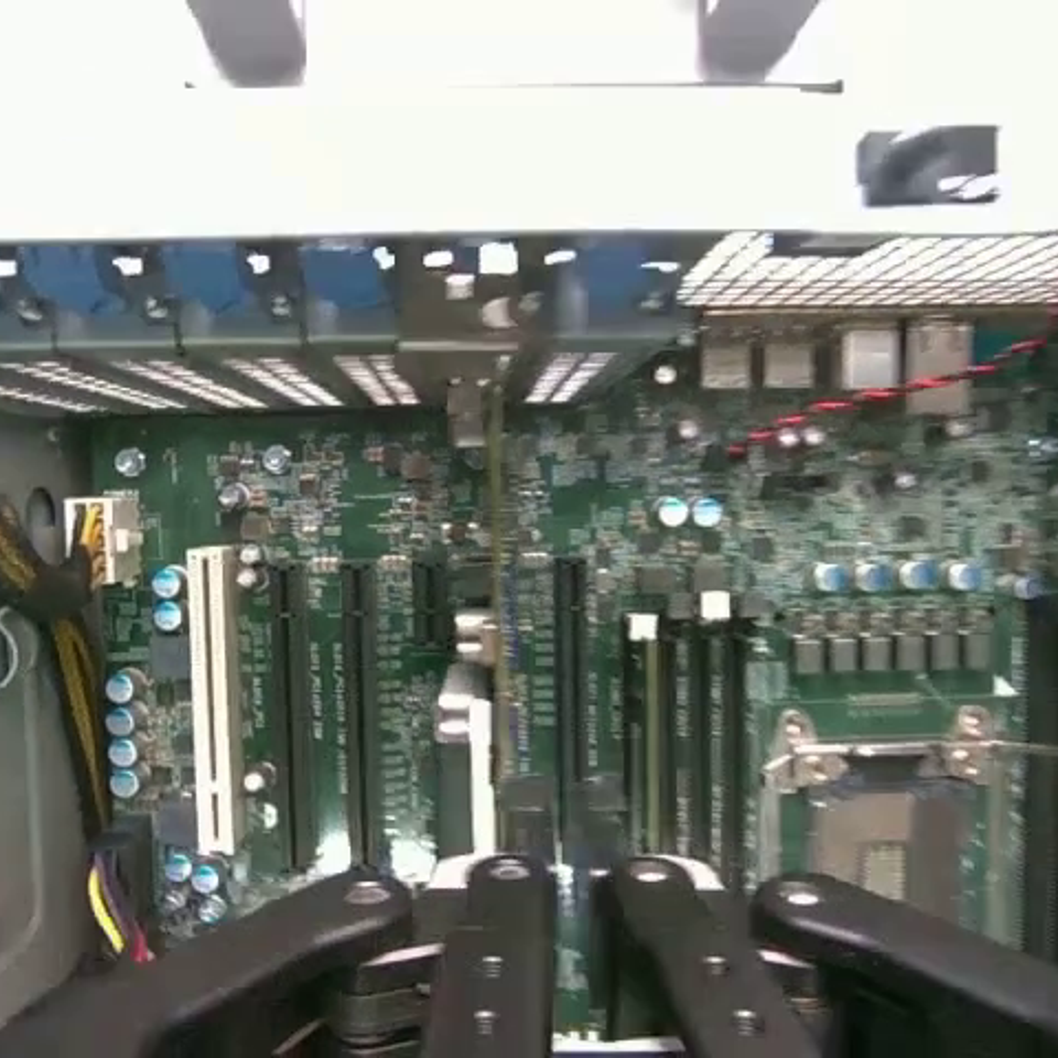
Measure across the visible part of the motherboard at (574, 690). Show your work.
Actual size ≈ 27.3 cm
Edge pixels: (110, 759), (1026, 624)
Apparent size = √((1026 - 110)² + (759 - 624)²) = 926 px
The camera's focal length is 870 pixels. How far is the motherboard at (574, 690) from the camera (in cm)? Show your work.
Distance = focal length · actual size / apparent size = 870 · 27.3 / 926 = 25.6 cm
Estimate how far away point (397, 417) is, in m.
0.251
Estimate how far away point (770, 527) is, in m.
0.258
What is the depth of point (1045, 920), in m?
0.266
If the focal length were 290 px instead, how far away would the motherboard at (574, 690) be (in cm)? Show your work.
Distance = focal length · actual size / apparent size = 290 · 27.3 / 926 = 8.5 cm
